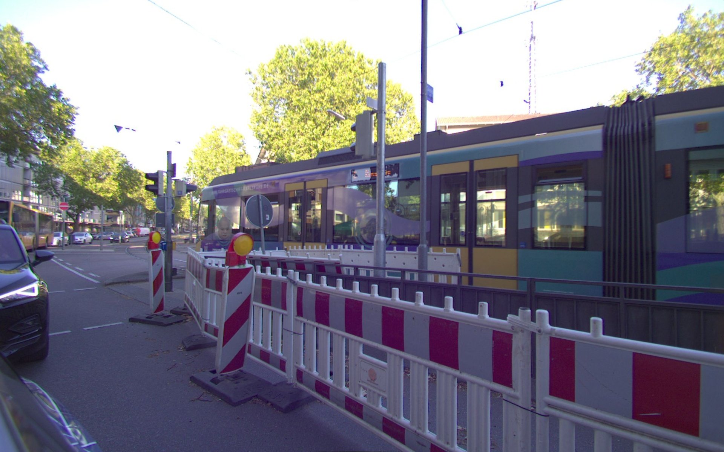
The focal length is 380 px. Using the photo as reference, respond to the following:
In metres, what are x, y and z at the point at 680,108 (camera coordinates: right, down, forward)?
(4.14, -1.44, 4.80)

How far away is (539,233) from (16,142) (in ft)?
149

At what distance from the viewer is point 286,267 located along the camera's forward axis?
5.72 meters

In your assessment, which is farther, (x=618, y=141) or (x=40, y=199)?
(x=40, y=199)

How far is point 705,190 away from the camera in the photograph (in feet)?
14.9

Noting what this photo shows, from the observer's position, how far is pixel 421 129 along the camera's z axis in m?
4.51

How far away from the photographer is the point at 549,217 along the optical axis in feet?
18.2

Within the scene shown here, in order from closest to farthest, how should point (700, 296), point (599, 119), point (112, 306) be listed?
point (700, 296), point (599, 119), point (112, 306)

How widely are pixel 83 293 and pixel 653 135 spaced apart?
1147 cm

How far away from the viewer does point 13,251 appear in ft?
15.2

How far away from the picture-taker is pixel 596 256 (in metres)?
5.17

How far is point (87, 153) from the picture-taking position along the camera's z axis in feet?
209

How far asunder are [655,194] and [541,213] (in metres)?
1.34

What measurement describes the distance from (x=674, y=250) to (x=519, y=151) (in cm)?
232

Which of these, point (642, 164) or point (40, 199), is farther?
point (40, 199)

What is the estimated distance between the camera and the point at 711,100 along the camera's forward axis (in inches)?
182

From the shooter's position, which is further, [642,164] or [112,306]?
[112,306]

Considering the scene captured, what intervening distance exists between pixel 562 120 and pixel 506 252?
81.9 inches

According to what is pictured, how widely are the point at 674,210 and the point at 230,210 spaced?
10.1m

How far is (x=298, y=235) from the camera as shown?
10529 mm

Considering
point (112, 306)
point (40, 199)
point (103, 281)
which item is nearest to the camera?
point (112, 306)

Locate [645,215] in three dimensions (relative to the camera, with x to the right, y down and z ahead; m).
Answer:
(3.71, -0.11, 4.82)

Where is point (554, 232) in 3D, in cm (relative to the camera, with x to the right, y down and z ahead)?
(292, 11, 554)
